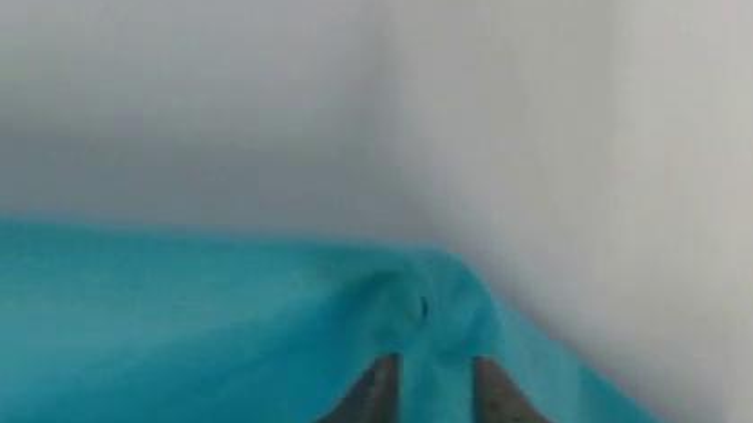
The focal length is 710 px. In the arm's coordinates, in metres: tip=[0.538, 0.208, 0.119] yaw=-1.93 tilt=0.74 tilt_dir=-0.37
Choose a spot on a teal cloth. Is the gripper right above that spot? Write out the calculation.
Teal cloth: at (31, 355)
Going straight down, the gripper lands at: (434, 299)
Offset right in the picture ≈ -0.134 m
Offset up in the picture ≈ -0.017 m
Picture right, in the arm's axes = (cos(yaw), sin(yaw)) = (cos(-1.93), sin(-1.93)) = (-0.352, -0.936)
Picture up, in the arm's axes = (-sin(yaw), cos(yaw)) = (0.936, -0.352)
Move = offset right * picture right + offset up * picture up = -0.134 * (-0.352, -0.936) + (-0.017) * (0.936, -0.352) = (0.031, 0.131) m
Goal = tip + move = (0.538, 0.208) + (0.031, 0.131) = (0.569, 0.339) m
Length of the move = sqrt(0.031^2 + 0.131^2) = 0.135 m
Lined up (within 0.02 m)? 0.135 >= 0.02, so no
